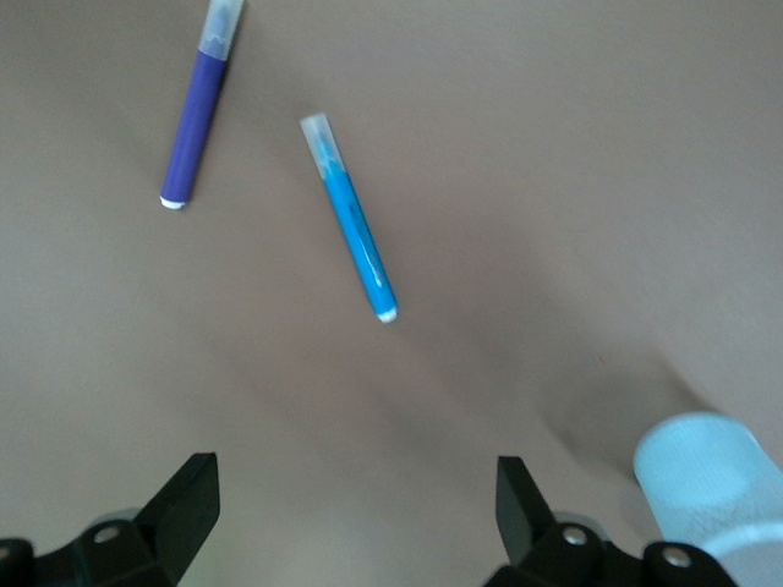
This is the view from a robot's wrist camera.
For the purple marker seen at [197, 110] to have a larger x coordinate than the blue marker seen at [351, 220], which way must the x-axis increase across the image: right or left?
left
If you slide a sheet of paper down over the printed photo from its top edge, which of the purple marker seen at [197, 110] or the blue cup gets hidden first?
the purple marker
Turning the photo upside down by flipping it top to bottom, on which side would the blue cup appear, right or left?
right
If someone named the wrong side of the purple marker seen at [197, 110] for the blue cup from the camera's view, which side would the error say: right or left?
left
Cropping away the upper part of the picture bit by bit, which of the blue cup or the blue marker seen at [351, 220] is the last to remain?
the blue cup
